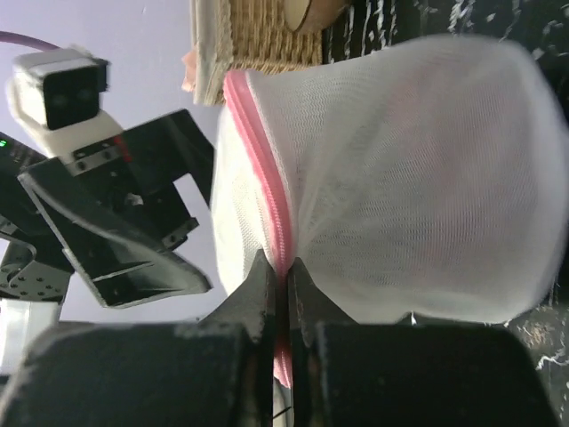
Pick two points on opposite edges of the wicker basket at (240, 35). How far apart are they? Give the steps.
Real size ≈ 17.6 cm
Opposite edges: (197, 52), (321, 48)
Size in the image = √((321 − 197)² + (52 − 48)²) = 124 px
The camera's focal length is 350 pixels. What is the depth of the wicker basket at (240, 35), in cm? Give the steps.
Depth = focal length × real size ÷ size in the image = 350 × 17.6 ÷ 124 = 49.7 cm
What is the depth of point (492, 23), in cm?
22.6
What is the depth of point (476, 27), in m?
0.240
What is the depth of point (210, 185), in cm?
28.1
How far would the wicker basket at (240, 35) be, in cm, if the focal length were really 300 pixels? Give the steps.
Depth = focal length × real size ÷ size in the image = 300 × 17.6 ÷ 124 = 42.6 cm
